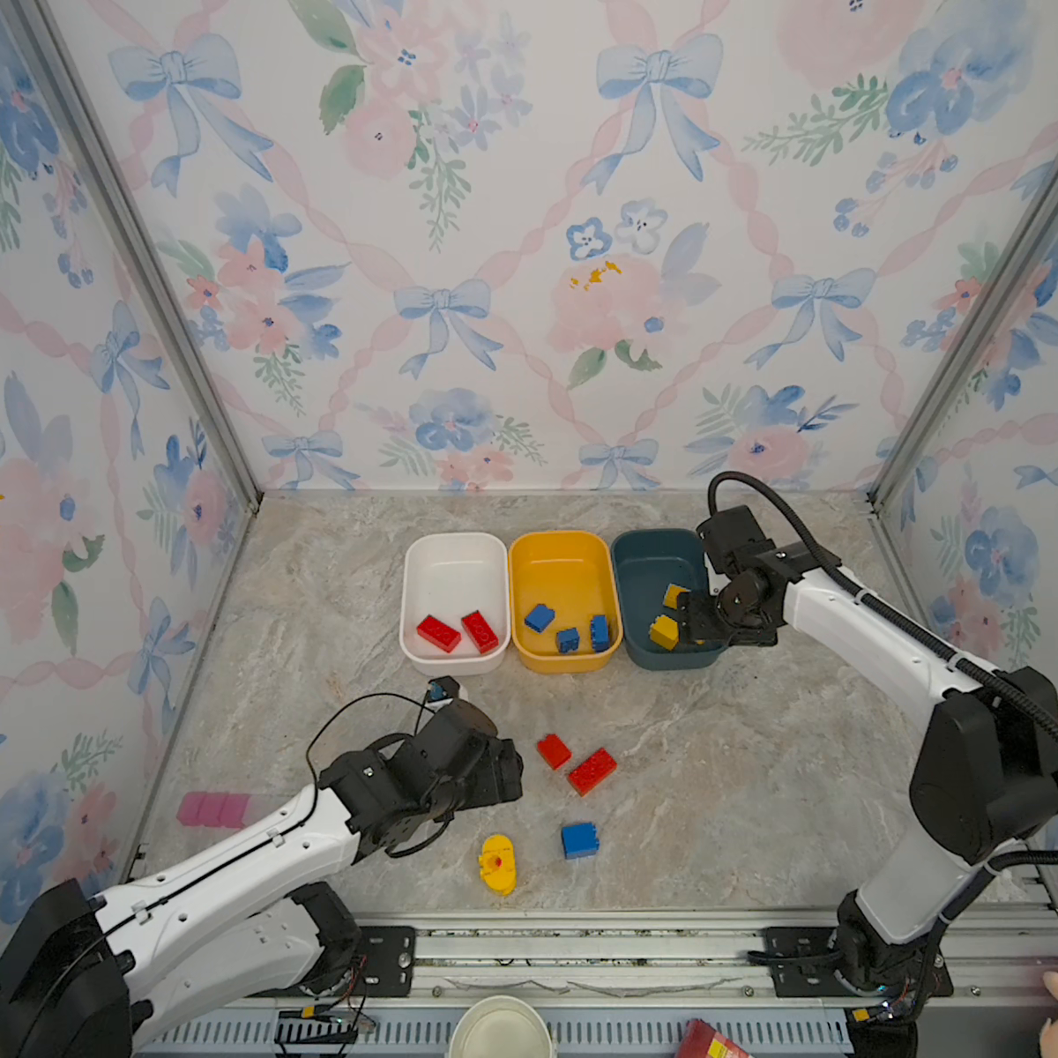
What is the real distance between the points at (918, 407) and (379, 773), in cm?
105.0
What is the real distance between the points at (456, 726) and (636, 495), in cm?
74.5
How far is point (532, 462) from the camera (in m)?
1.216
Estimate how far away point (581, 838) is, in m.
0.845
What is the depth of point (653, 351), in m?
1.045
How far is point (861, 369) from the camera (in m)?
1.064
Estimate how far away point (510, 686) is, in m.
0.987
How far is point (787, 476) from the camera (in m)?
1.244
